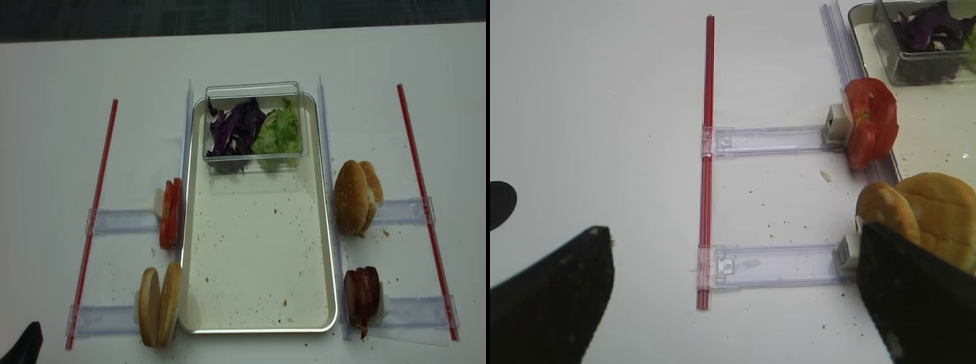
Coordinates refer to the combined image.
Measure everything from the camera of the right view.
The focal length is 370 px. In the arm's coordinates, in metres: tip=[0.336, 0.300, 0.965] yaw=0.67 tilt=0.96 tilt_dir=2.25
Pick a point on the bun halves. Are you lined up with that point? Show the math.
Bun halves: at (938, 205)
Spot straight below the gripper: (736, 346)
Gap right in the image ≈ 0.145 m
Gap up in the image ≈ 0.079 m
Image right, in the arm's axes = (cos(yaw), sin(yaw)) = (cos(0.67), sin(0.67)) = (0.784, 0.621)
Image up, in the arm's axes = (-sin(yaw), cos(yaw)) = (-0.621, 0.784)
Move = gap right × image right + gap up × image up = 0.145 × (0.784, 0.621) + 0.079 × (-0.621, 0.784) = (0.065, 0.152) m
Goal = tip + move = (0.336, 0.300) + (0.065, 0.152) = (0.401, 0.452) m
Length of the move = √(0.065² + 0.152²) = 0.165 m
Lined up (within 0.02 m)? 0.165 ≥ 0.02, so no
